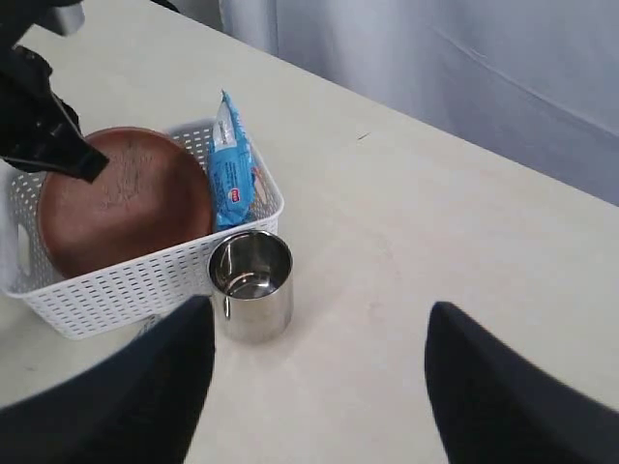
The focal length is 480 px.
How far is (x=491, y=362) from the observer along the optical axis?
0.284 ft

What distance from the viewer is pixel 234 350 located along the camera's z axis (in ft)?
1.36

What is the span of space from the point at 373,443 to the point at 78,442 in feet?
1.16

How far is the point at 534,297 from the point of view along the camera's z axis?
0.45 m

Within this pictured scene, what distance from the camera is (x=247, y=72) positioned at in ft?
2.29

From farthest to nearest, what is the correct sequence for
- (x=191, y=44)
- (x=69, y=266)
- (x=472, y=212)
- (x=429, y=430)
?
1. (x=191, y=44)
2. (x=472, y=212)
3. (x=69, y=266)
4. (x=429, y=430)

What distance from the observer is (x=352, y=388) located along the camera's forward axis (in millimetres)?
394

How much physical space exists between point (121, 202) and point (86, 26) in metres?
0.48

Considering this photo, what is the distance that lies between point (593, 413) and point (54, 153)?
0.35 meters

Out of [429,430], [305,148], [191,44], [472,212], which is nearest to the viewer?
[429,430]

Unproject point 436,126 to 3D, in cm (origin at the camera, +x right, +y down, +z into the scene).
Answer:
(26.5, -17.9, 99.1)

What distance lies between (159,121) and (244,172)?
260 mm

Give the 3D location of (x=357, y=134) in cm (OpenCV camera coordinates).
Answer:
(6.2, -9.8, 60.5)

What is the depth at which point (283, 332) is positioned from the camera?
0.43 m

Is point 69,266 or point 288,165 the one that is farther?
point 288,165

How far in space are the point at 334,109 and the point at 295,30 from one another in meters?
0.46

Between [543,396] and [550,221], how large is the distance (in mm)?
489

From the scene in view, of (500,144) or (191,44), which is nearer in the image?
(191,44)

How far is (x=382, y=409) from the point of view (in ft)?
1.26

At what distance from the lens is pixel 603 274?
0.47 meters

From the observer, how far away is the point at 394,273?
468 millimetres

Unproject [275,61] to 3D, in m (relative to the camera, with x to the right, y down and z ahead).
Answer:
(-0.050, -0.226, 0.716)

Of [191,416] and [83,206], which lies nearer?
[191,416]
